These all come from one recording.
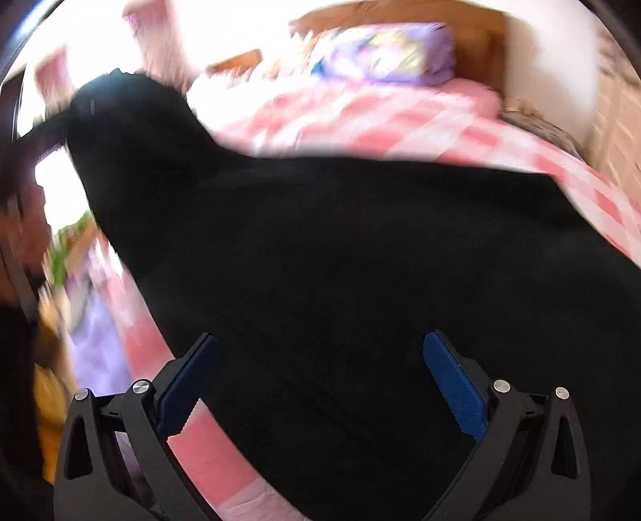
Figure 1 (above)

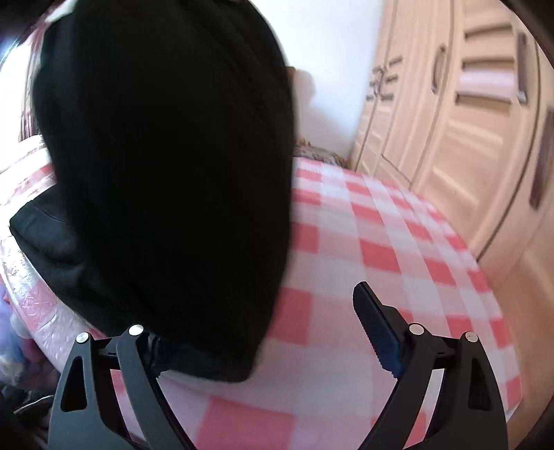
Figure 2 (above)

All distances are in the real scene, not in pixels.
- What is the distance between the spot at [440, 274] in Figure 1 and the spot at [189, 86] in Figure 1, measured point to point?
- About 452.1 centimetres.
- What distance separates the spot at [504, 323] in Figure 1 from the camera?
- About 13.6 centimetres.
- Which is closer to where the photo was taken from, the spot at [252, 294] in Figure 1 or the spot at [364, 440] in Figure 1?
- The spot at [364, 440] in Figure 1.
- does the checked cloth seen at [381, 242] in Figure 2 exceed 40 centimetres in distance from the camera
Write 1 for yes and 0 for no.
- 0
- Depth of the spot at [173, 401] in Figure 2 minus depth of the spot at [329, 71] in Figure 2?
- About -123.6 centimetres.
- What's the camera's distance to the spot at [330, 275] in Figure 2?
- About 22.7 centimetres.
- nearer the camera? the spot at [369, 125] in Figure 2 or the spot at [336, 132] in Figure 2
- The spot at [369, 125] in Figure 2.
